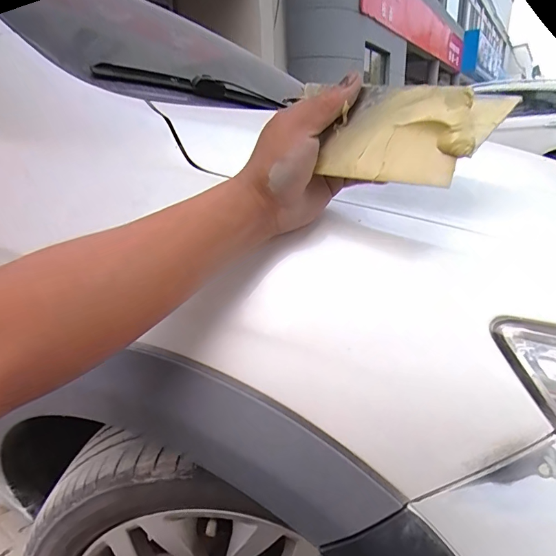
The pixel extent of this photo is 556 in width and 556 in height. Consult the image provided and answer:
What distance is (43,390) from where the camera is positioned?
289mm

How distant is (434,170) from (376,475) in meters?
0.266

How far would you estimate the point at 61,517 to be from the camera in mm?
516

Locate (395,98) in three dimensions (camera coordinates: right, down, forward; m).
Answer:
(0.091, -0.140, 0.304)

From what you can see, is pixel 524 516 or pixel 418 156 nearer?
pixel 418 156

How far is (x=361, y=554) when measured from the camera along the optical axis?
14.18 inches

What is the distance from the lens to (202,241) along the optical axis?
31.5 cm

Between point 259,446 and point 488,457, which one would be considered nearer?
point 488,457

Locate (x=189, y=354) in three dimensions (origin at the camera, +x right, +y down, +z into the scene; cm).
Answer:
(-9.2, 7.9, 40.8)

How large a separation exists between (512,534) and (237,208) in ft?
1.185

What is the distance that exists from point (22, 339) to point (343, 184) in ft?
0.964

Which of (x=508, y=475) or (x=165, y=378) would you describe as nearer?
(x=508, y=475)

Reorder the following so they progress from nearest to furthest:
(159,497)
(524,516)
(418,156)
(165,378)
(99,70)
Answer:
(418,156), (524,516), (165,378), (159,497), (99,70)

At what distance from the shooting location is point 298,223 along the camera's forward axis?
362 mm

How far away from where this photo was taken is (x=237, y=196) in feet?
1.069

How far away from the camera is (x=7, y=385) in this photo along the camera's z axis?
253 mm

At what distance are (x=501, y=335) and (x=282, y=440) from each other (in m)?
0.212

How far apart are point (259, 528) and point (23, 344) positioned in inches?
15.83

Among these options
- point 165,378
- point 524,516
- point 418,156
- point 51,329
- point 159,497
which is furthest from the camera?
point 159,497

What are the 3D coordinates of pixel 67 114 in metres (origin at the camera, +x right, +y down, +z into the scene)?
(-0.358, -0.278, 0.665)

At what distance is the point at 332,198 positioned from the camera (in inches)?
15.09

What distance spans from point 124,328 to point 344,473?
0.744ft

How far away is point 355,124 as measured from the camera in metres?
0.319
